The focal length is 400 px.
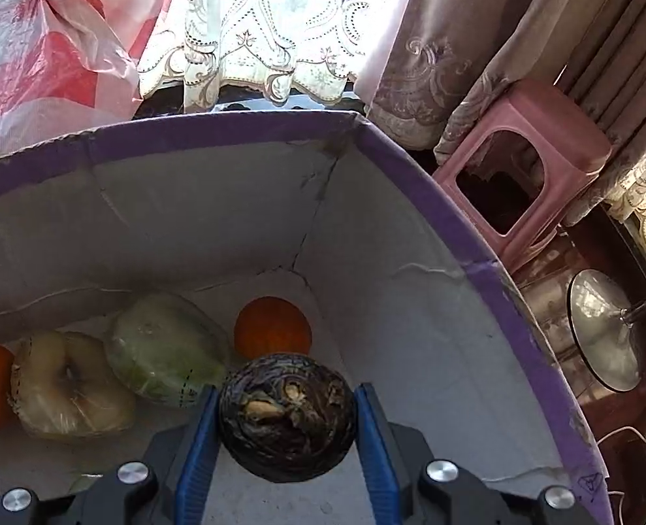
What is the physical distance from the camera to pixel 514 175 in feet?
4.07

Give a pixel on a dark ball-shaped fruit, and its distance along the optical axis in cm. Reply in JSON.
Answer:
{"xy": [289, 416], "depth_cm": 9.7}

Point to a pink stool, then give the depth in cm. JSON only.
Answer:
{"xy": [519, 162], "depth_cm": 121.3}

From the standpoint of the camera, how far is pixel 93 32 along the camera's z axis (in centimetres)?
16.9

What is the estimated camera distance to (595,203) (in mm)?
1102

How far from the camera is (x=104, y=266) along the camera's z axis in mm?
167

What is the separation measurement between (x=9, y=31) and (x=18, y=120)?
0.350 feet

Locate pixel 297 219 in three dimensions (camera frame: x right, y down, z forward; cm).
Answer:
(-1.2, -2.1, 19.8)

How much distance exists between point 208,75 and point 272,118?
2.863 feet

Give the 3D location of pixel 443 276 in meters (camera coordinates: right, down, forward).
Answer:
(0.045, 0.005, 0.145)

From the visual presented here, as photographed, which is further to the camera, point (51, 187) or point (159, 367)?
point (159, 367)

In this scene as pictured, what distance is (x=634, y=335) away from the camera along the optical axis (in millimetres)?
1096

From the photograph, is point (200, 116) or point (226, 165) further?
point (226, 165)

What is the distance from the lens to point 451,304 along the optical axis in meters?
0.14

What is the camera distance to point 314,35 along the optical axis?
88.8 centimetres

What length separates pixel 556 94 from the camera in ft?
2.73

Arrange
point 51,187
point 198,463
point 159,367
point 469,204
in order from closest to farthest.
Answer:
point 198,463 → point 51,187 → point 159,367 → point 469,204

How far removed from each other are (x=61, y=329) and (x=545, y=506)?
220mm

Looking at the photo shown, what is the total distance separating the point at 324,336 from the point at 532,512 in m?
0.16
